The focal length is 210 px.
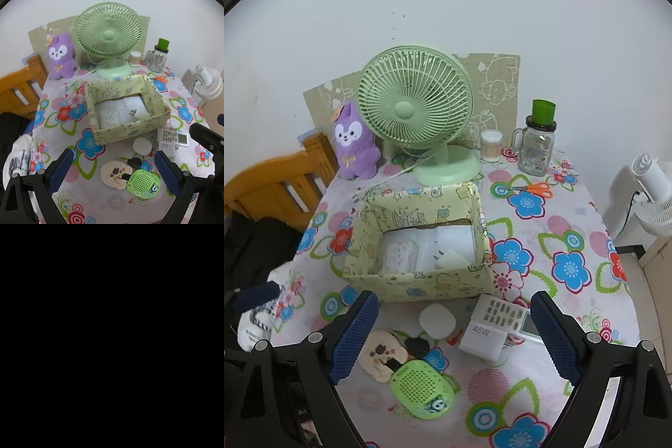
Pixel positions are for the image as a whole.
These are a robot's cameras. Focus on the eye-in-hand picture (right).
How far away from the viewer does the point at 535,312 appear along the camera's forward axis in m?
0.10

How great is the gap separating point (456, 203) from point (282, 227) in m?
0.90

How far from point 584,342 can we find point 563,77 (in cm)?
61.4

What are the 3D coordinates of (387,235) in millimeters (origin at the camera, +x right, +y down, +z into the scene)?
(-120, 23, 405)

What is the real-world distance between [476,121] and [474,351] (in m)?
0.54

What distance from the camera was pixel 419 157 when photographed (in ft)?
1.86

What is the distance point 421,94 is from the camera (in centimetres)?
28.8

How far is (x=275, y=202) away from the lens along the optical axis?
71.1 cm

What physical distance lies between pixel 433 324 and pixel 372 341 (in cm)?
10.3

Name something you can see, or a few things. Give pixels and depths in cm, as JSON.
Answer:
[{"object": "flowered worktop", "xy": [605, 313], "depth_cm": 26.2}, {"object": "yellow patterned box", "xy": [421, 281], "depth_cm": 25.4}, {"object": "white remote", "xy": [505, 315], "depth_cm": 27.5}, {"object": "cream shell-like disc", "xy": [384, 357], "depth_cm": 26.0}, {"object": "green speaker", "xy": [422, 388], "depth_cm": 22.7}, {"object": "white round puck", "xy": [437, 322], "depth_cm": 28.7}]

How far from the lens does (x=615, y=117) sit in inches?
17.87

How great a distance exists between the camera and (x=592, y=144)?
21.49 inches

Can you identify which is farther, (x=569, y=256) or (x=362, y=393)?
(x=569, y=256)

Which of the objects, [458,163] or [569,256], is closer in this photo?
[569,256]

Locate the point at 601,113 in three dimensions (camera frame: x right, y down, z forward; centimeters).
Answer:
(46.2, -35.0, 45.7)

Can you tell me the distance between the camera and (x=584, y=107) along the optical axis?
1.499ft

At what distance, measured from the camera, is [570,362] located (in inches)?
2.26
